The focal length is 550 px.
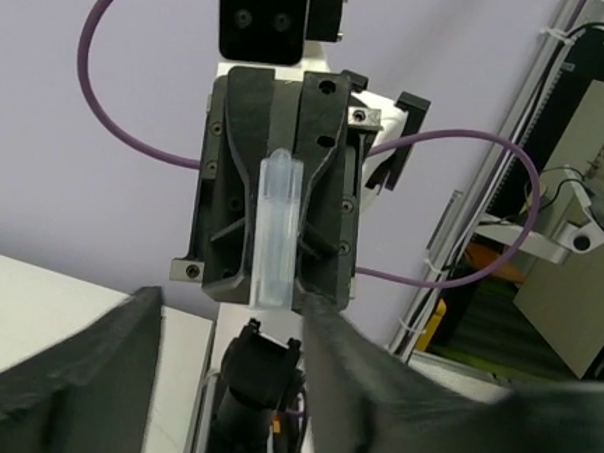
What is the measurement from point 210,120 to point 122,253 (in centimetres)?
65.6

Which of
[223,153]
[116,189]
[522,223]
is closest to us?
[223,153]

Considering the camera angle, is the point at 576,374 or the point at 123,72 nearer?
the point at 123,72

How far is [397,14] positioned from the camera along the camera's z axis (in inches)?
29.19

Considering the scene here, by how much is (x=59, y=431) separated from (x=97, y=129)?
77.5 centimetres

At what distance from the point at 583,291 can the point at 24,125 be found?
3.41 m

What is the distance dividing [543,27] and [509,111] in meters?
0.11

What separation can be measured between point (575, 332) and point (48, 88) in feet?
11.13

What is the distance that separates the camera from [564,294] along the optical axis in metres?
3.57

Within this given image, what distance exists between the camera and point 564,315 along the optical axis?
11.495ft

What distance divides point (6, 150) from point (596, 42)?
828 millimetres

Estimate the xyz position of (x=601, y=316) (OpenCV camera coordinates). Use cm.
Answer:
(168.5, 51.2, 323.3)

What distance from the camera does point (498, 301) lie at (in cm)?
394.1

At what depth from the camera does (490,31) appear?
75.6 centimetres

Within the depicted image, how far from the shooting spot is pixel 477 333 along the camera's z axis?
3289 mm

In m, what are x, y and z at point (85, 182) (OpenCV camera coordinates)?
(-0.325, -0.066, 0.802)

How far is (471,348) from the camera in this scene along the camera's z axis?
305.4 centimetres

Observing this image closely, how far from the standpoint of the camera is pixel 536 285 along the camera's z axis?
3.82 meters

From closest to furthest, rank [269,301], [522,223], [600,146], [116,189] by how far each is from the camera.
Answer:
[269,301], [116,189], [522,223], [600,146]

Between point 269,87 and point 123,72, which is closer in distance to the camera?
point 269,87

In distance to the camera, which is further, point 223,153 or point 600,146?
point 600,146

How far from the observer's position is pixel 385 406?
0.07 meters

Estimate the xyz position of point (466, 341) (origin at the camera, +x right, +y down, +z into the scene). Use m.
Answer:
(0.906, 0.644, 3.125)
